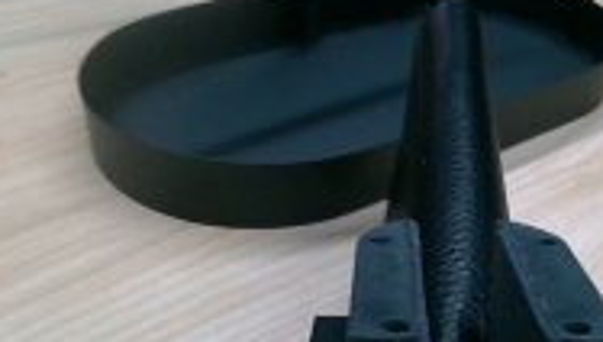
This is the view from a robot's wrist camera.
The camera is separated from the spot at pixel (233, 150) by 32.0cm.
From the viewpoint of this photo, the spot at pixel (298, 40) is 41.4cm away.
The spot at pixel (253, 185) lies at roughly 26.4cm from the camera.
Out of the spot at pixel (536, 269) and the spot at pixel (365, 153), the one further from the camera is the spot at pixel (365, 153).
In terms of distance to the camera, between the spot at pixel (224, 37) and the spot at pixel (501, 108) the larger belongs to the spot at pixel (224, 37).
